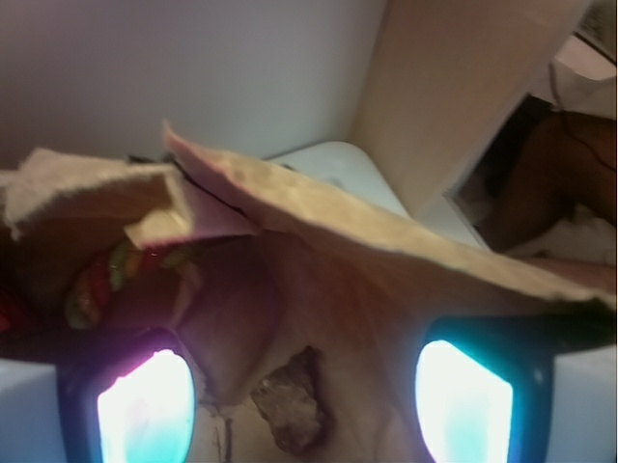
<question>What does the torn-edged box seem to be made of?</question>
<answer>Brown cardboard</answer>
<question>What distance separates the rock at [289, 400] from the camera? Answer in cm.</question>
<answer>Around 13.0 centimetres.</answer>
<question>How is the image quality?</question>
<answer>The photo is dim and rather soft, with glaring bright spots on the gripper's fingers.</answer>
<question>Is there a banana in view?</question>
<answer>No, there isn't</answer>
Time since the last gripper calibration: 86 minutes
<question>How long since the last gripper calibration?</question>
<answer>86 minutes</answer>
